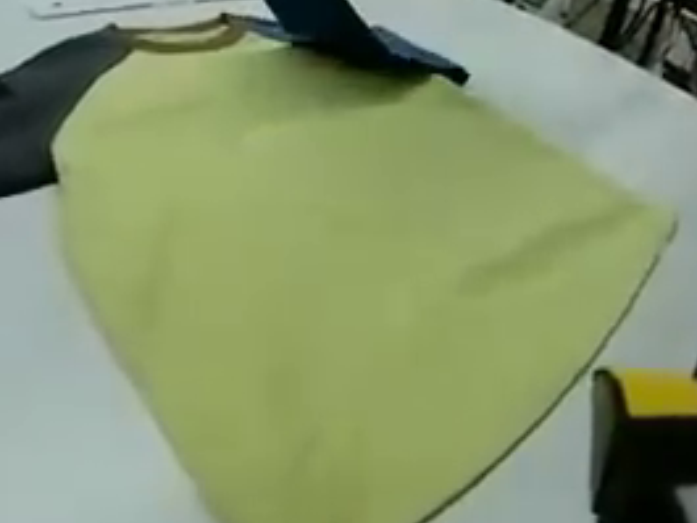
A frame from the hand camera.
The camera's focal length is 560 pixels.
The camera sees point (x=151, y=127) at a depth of 12.9 in.
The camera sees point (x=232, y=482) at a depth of 7.0 in.
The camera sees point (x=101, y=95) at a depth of 13.5 in.
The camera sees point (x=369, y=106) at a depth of 15.9 in.
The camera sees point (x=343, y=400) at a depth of 8.4 in.
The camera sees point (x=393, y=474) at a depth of 7.5 in.
